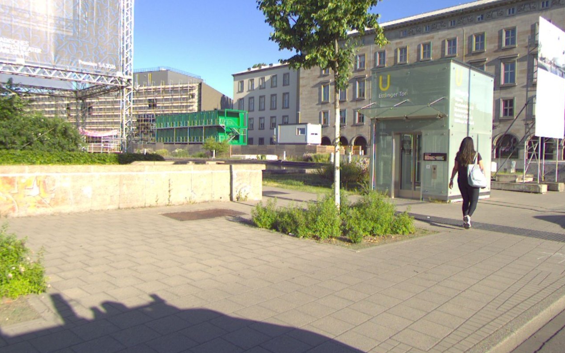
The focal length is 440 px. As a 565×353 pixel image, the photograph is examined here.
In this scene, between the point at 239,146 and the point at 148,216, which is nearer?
the point at 148,216

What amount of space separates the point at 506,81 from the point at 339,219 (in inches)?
2149

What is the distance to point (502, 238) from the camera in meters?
7.77

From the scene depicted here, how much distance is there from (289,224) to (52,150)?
31.1 ft

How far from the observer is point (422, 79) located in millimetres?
14053

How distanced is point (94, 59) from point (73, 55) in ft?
2.38

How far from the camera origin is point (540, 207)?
508 inches

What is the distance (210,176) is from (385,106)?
20.3ft

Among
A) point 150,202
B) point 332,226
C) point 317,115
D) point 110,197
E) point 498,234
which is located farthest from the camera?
point 317,115

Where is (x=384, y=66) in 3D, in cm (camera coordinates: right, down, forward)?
(344, -360, 1501)

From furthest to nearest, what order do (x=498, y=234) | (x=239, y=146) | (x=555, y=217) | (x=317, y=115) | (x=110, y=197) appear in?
1. (x=317, y=115)
2. (x=239, y=146)
3. (x=555, y=217)
4. (x=110, y=197)
5. (x=498, y=234)

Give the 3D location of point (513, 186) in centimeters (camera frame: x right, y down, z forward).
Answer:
(975, 37, 1920)

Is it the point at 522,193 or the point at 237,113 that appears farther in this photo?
the point at 237,113

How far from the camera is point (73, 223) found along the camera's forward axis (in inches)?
291

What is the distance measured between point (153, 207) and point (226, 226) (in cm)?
257

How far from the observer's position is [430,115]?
45.7 feet

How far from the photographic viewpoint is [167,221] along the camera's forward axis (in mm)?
7941

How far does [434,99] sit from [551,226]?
219 inches

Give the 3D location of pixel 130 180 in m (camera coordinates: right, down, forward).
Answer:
(-3.32, 0.08, 9.47)

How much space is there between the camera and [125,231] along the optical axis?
274 inches

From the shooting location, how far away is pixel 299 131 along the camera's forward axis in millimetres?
63736

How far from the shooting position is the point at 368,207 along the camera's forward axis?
25.8 ft

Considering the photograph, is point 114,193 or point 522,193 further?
point 522,193
